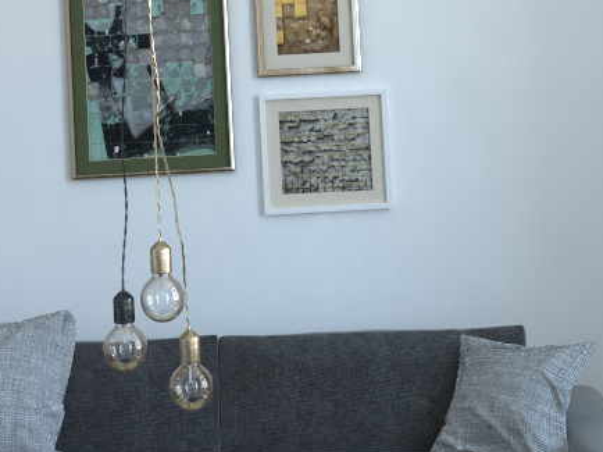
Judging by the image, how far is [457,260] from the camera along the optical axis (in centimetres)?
418

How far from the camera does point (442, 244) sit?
164 inches

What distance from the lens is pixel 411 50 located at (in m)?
4.13

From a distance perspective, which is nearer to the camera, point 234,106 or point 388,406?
point 388,406

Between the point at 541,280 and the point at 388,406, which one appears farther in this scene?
the point at 541,280

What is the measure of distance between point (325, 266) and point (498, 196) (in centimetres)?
62

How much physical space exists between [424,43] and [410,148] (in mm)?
356

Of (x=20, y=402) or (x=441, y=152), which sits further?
(x=441, y=152)

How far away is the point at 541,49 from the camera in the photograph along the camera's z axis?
4.13m

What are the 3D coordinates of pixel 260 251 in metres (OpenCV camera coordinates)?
(-0.14, 0.08, 4.18)

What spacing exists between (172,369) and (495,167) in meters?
1.27

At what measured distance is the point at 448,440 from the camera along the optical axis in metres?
3.62

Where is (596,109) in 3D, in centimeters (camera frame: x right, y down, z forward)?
(99, -39, 415)

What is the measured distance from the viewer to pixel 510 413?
3.49 metres

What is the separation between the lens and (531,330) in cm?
419

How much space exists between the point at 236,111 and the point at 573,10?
118 centimetres

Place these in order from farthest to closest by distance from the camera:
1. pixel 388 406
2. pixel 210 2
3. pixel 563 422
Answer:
1. pixel 210 2
2. pixel 388 406
3. pixel 563 422

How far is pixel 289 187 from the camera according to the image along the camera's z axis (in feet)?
13.7

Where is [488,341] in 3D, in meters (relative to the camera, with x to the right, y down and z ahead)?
(0.56, 0.34, 3.77)

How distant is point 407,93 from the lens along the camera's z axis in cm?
414

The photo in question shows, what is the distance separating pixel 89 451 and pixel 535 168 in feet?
5.63

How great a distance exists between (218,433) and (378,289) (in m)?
0.77

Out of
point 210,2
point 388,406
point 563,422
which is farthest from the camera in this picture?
point 210,2
